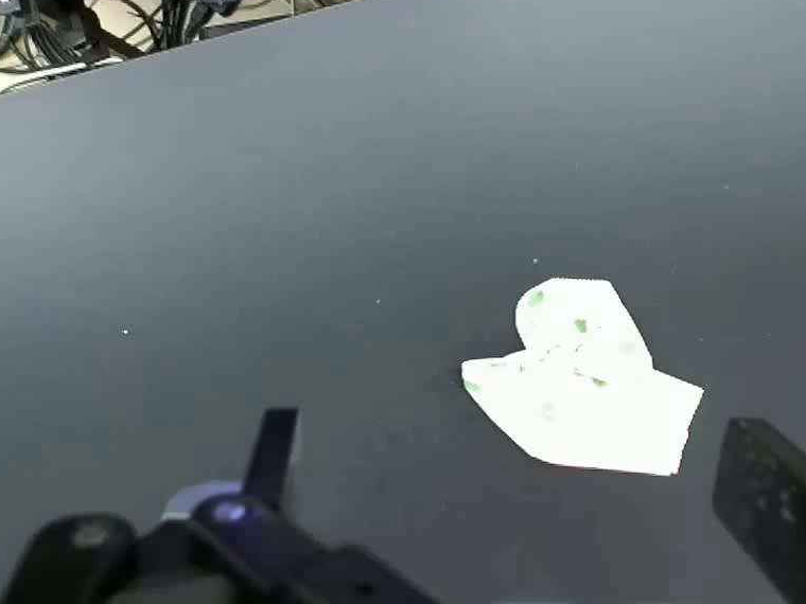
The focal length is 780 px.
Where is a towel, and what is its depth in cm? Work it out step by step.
Location: (580, 404)
Endpoints: (515, 315), (674, 474)
Size in the image = √((674 − 515)² + (474 − 315)²) = 225 px
Physical size ≈ 17.7 cm
Depth = focal length × physical size ÷ size in the image = 780 × 17.7 ÷ 225 = 61.4 cm
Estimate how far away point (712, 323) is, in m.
0.581
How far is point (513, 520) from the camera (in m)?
0.621
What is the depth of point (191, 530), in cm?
11.2
